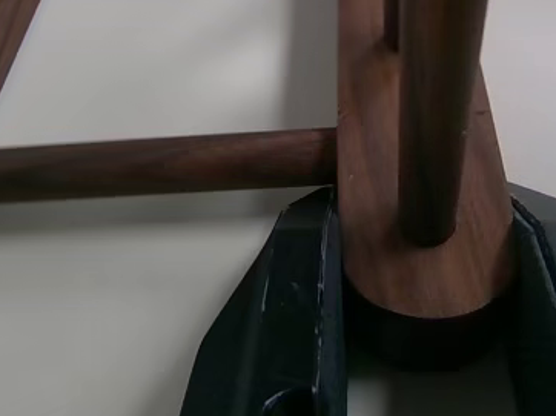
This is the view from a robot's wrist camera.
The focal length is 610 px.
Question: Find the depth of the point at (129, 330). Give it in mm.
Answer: 105 mm.

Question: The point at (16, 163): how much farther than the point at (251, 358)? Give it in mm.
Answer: 40 mm.

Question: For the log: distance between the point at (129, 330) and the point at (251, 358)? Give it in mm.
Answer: 45 mm.

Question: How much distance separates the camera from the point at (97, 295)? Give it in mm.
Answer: 110 mm.

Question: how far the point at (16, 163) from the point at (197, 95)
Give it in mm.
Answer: 42 mm.

